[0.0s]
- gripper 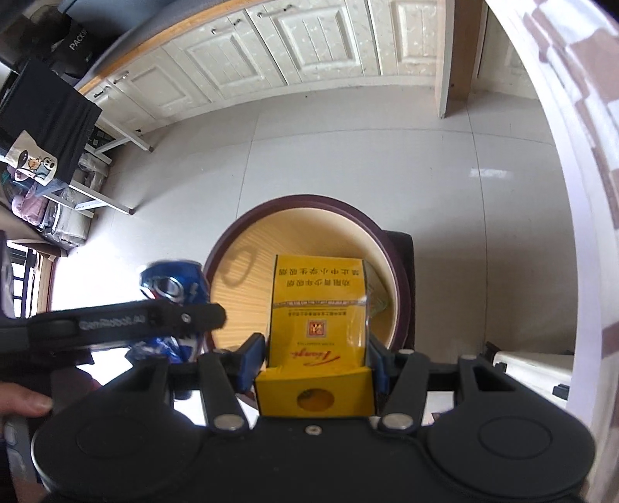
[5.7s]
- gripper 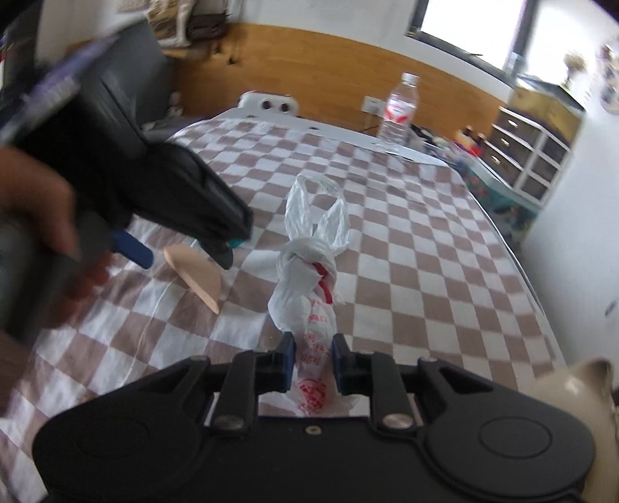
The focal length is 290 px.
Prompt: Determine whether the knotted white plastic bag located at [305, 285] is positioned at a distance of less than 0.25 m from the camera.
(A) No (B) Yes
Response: B

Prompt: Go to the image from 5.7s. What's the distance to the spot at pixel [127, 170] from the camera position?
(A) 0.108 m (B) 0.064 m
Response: A

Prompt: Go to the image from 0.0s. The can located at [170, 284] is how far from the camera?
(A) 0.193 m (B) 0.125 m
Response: A

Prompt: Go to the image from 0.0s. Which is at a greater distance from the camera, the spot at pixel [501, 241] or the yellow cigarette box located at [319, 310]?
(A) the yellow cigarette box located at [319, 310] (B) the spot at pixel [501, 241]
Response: B

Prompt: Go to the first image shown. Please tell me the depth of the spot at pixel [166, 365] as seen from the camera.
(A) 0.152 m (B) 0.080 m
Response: B

